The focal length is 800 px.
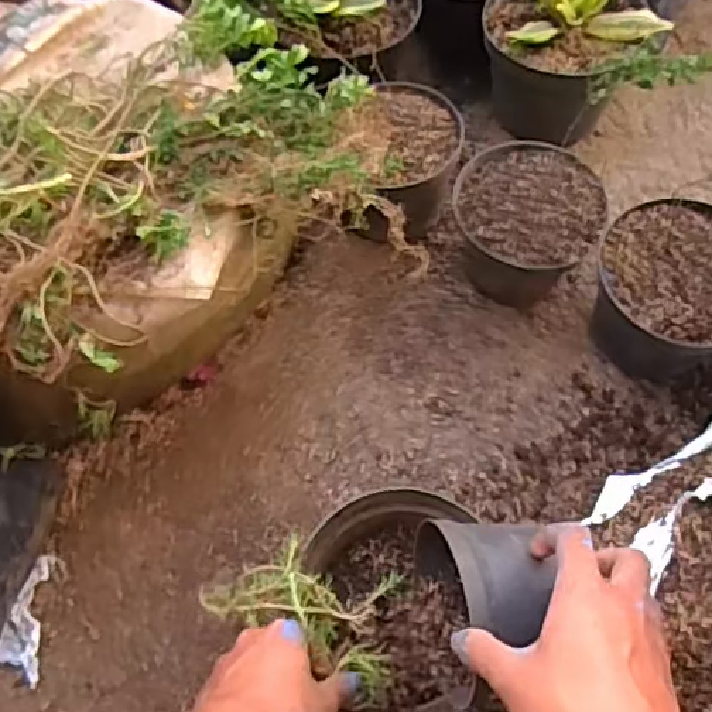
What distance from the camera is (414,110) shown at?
2.707 feet

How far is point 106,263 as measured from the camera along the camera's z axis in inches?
23.26

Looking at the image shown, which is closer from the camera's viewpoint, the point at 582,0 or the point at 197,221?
the point at 197,221

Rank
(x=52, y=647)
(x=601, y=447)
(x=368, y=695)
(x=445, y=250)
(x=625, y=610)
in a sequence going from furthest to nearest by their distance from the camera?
(x=445, y=250)
(x=601, y=447)
(x=52, y=647)
(x=368, y=695)
(x=625, y=610)

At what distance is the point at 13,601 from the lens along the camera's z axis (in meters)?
0.690

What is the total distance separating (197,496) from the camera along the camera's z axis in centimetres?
75.2

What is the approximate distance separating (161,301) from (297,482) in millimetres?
240

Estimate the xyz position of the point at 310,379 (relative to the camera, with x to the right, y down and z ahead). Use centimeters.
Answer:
(-4.6, 2.4, 80.5)

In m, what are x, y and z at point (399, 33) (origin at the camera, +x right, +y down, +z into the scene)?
(0.047, -0.353, 0.889)

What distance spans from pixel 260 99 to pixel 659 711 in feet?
1.620

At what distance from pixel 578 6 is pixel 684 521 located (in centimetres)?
53.5

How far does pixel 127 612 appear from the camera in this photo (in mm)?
708

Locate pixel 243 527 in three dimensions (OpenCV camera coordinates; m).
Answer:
(-0.104, 0.159, 0.740)

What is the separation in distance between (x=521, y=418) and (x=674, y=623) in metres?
0.253

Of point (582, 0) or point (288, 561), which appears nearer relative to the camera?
point (288, 561)

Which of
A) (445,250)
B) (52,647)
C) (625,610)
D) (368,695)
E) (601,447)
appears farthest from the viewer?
(445,250)

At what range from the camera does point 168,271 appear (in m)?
0.602

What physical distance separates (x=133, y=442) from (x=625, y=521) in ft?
1.504

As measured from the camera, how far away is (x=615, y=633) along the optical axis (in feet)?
1.319

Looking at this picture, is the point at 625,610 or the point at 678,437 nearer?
the point at 625,610

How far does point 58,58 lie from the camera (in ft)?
2.252

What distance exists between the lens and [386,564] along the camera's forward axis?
0.653 m

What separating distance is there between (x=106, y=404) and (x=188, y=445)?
4.71 inches
